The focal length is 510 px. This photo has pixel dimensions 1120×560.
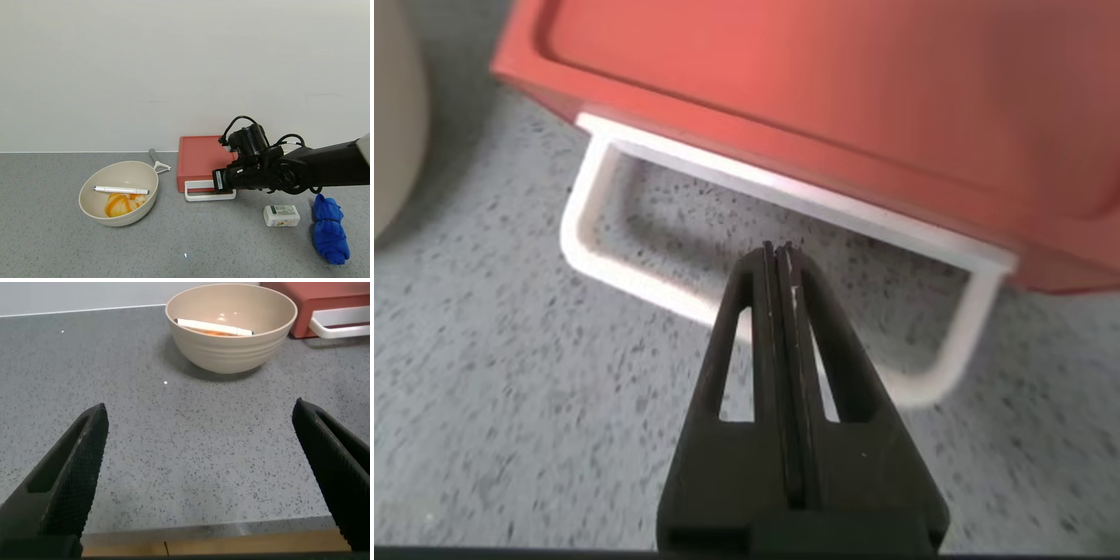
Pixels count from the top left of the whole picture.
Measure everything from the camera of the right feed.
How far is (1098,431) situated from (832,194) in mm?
134

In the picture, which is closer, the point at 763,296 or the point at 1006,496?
the point at 763,296

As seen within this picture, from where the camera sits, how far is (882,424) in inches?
3.27

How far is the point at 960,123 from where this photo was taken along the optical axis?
0.129 m

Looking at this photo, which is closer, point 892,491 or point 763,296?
point 892,491

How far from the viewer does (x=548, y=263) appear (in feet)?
0.783

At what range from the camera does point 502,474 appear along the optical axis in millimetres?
235

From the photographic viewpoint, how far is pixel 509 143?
24.9 centimetres

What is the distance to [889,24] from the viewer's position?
0.136 metres

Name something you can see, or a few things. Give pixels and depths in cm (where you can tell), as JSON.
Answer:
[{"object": "white loop handle", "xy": [648, 268]}, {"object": "grey counter", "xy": [459, 420], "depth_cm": 24.3}]

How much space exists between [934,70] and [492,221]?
0.693 feet

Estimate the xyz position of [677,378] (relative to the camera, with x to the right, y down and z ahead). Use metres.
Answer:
(-0.030, 0.043, 0.220)

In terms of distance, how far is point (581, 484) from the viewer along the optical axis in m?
0.226

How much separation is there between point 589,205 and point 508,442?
0.127 m

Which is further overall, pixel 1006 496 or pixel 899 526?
pixel 1006 496

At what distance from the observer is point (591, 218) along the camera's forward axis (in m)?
0.194

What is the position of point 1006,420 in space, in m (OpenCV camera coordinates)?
(0.097, 0.053, 0.190)

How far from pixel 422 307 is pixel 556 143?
0.109 metres
